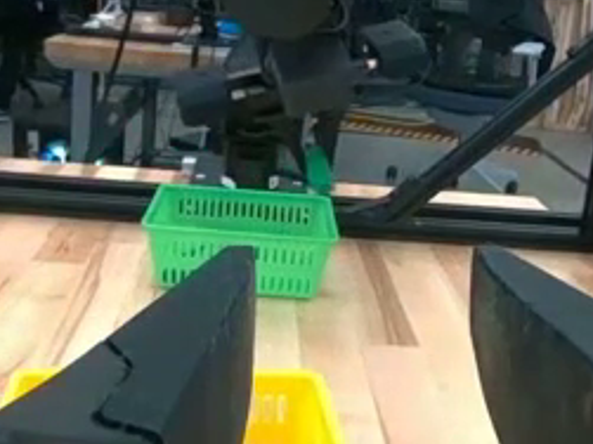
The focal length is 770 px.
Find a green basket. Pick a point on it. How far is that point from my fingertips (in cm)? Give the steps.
Where the fingertips would meet: pixel (369, 278), depth ~ 11.0 cm
Green basket: pixel (296, 251), depth ~ 59.8 cm
Ahead = object depth - fingertip depth = 59.8 - 11.0 = 48.8 cm
Right of the fingertips ~ -1.2 cm
Down from the fingertips ~ 6.4 cm
Distance = sqrt(ahead**2 + right**2 + down**2) = sqrt(48.8**2 + (-1.2)**2 + 6.4**2) = 49.2 cm
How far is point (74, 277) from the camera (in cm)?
61.5
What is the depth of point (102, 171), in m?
0.888
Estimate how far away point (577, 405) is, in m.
0.074
